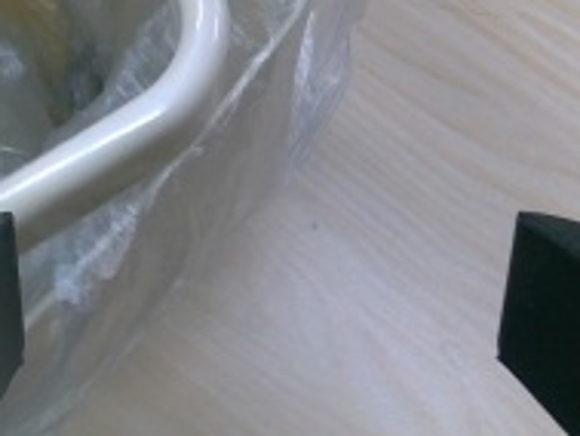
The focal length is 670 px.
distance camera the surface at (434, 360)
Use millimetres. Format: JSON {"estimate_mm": 273}
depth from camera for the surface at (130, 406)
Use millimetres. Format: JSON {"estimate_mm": 252}
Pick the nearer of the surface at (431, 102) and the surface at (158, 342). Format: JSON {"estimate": "surface at (158, 342)"}
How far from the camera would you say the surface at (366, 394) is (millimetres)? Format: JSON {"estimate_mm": 265}
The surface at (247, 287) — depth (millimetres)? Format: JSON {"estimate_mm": 272}
